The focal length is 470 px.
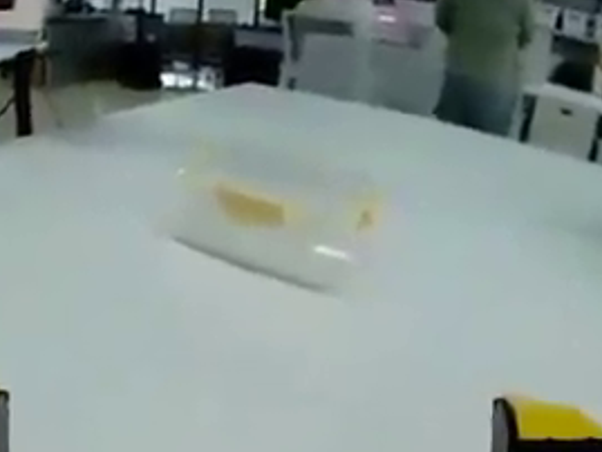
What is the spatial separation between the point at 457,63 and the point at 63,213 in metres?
2.341

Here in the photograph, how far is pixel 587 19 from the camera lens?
4281mm

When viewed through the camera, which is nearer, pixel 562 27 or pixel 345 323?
pixel 345 323

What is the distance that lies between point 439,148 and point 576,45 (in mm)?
4886

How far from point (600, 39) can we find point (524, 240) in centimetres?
534.2

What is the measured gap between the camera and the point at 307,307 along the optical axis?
1.255 feet

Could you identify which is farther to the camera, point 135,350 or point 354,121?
point 354,121

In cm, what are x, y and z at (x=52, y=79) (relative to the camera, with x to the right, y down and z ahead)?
(-276.6, -163.9, 463.0)

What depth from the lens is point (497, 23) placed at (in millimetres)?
2185

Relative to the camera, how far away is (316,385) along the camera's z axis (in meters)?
0.303

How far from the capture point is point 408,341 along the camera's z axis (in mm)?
357

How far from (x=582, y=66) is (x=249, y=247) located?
17.880ft

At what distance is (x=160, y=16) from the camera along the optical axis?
5.061m

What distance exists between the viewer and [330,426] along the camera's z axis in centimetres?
27.2

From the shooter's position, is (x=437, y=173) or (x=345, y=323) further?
(x=437, y=173)

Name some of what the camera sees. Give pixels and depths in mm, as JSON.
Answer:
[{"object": "container", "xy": [271, 218], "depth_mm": 392}]

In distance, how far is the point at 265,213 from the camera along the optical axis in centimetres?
39.1

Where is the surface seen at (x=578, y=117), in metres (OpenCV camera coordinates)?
(1.732, -0.625, 2.520)
